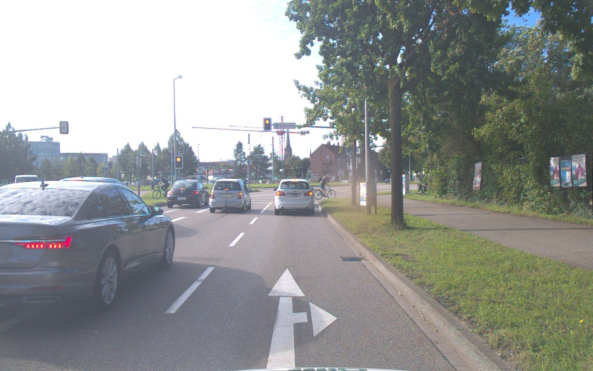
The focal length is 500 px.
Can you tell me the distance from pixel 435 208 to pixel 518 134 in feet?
18.1

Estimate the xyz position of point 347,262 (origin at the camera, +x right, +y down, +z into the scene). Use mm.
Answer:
(904, 1492, 9766)

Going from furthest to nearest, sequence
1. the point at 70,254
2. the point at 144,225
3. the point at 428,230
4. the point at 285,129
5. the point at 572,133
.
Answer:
the point at 285,129, the point at 572,133, the point at 428,230, the point at 144,225, the point at 70,254

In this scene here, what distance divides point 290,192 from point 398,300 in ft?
50.2

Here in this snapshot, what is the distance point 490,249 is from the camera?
1003cm

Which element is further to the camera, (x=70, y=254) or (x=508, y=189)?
(x=508, y=189)

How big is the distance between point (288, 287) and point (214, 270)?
1845 millimetres

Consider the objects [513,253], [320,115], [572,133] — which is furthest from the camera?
[320,115]

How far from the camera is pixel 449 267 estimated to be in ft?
26.1

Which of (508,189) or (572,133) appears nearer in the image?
(572,133)

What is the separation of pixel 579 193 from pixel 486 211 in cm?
446

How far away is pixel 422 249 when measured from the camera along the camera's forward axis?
10101 millimetres

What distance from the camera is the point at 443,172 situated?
86.4ft

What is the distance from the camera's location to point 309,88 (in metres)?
22.7

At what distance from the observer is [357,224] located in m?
15.3

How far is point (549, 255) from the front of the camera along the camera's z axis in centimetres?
915

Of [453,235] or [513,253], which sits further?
[453,235]

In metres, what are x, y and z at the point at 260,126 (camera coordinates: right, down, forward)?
(-3.22, -4.20, 39.40)

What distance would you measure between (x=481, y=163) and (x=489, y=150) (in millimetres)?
743

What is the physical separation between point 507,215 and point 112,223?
13831 mm

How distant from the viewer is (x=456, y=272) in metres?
7.72

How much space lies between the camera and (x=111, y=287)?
5850 millimetres

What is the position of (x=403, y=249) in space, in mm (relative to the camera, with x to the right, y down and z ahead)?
(2117, 1321, 10376)
